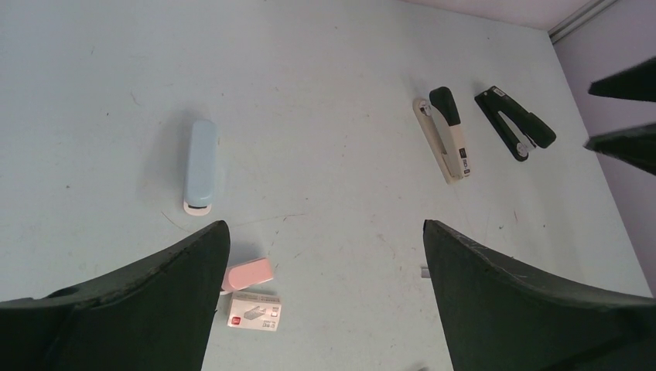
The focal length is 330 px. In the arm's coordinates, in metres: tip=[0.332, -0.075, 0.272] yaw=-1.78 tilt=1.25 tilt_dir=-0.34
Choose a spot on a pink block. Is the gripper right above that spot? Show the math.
Pink block: pixel (247, 275)
Where the gripper would land: (249, 270)
Offset right in the image ≈ -0.001 m
Offset up in the image ≈ -0.005 m
Image right, in the arm's axes = (cos(yaw), sin(yaw)) = (cos(-1.78), sin(-1.78)) = (-0.208, -0.978)
Image up, in the arm's axes = (-sin(yaw), cos(yaw)) = (0.978, -0.208)
Move = offset right × image right + offset up × image up = -0.001 × (-0.208, -0.978) + (-0.005) × (0.978, -0.208) = (-0.005, 0.002) m
New position = tip + move = (0.332, -0.075) + (-0.005, 0.002) = (0.327, -0.073) m
Distance to move = √((-0.005)² + 0.002²) = 0.005 m
Lined up (within 0.02 m)? 0.005 < 0.02, so yes
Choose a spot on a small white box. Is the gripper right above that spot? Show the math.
Small white box: pixel (256, 311)
Where the gripper would land: (249, 270)
Offset right in the image ≈ 0.015 m
Offset up in the image ≈ -0.041 m
Image right, in the arm's axes = (cos(yaw), sin(yaw)) = (cos(-1.78), sin(-1.78)) = (-0.208, -0.978)
Image up, in the arm's axes = (-sin(yaw), cos(yaw)) = (0.978, -0.208)
Move = offset right × image right + offset up × image up = 0.015 × (-0.208, -0.978) + (-0.041) × (0.978, -0.208) = (-0.043, -0.006) m
New position = tip + move = (0.332, -0.075) + (-0.043, -0.006) = (0.289, -0.081) m
Distance to move = √((-0.043)² + (-0.006)²) = 0.043 m
Lined up (within 0.02 m)? 0.043 ≥ 0.02, so no
